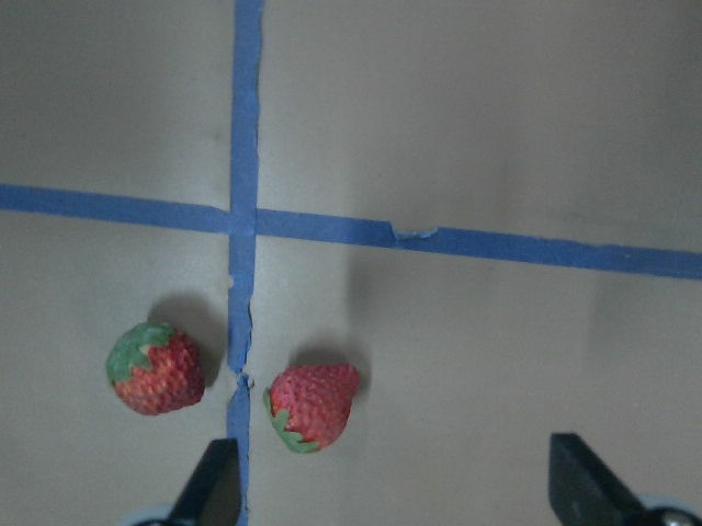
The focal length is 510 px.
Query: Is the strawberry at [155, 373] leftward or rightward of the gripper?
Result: From what I can see, left.
